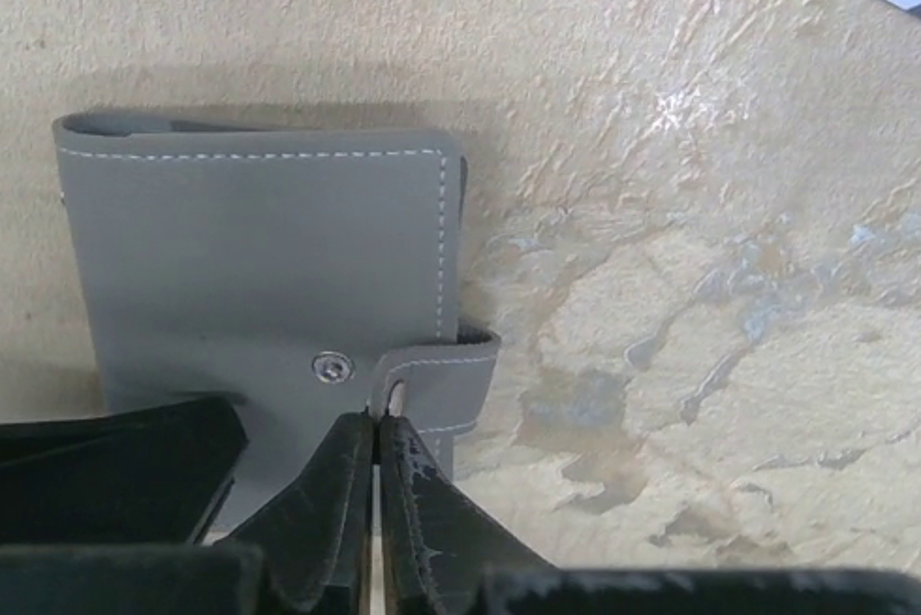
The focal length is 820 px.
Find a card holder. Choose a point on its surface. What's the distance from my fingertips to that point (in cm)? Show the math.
Where the fingertips would meet: pixel (378, 442), depth ≈ 14.8 cm
Card holder: pixel (265, 239), depth ≈ 16.0 cm
Ahead = object depth - fingertip depth = 16.0 - 14.8 = 1.2 cm
Right of the fingertips ≈ -2.2 cm
Down from the fingertips ≈ -3.7 cm
Straight-line distance = √(ahead² + right² + down²) = √(1.2² + (-2.2)² + (-3.7)²) = 4.5 cm
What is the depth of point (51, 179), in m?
0.17
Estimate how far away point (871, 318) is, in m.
0.18
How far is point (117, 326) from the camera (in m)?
0.17
